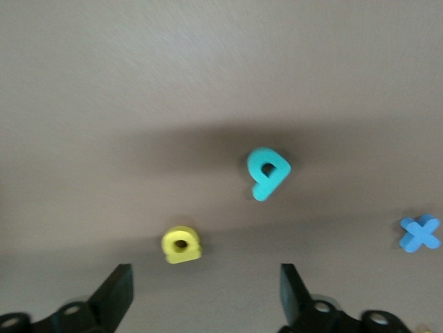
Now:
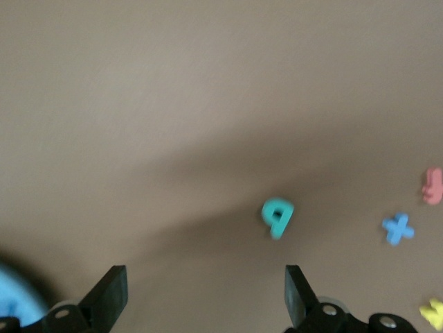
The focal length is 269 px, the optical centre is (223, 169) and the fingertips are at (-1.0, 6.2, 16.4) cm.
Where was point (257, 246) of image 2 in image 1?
[233, 203]
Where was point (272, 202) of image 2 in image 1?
[262, 153]
